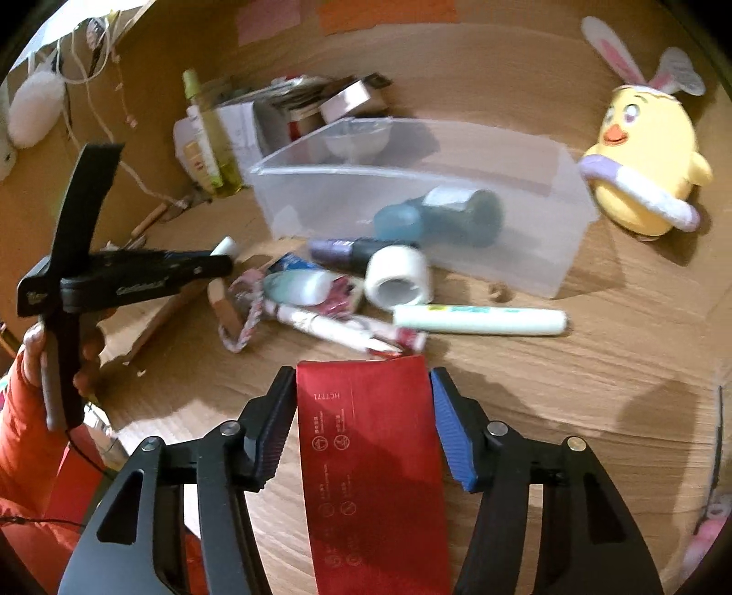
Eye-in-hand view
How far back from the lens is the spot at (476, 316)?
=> 15.4 cm
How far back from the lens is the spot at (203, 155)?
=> 33.1 cm
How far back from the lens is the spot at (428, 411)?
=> 10.4 cm
